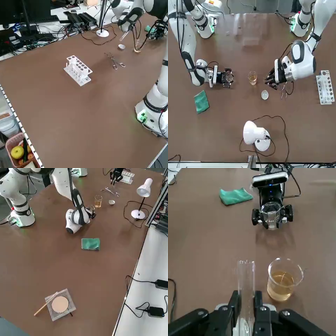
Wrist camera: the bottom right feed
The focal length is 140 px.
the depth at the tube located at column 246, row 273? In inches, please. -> 5.7 in.
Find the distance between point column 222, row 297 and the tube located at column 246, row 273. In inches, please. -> Around 10.0 in, point to point.
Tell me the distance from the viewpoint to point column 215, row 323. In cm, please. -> The camera is 8.5 cm from point column 215, row 323.
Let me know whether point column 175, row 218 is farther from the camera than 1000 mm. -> no
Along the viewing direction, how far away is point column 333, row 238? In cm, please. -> I'd estimate 50.4 cm.
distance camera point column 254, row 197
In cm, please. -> It's about 68.9 cm away.
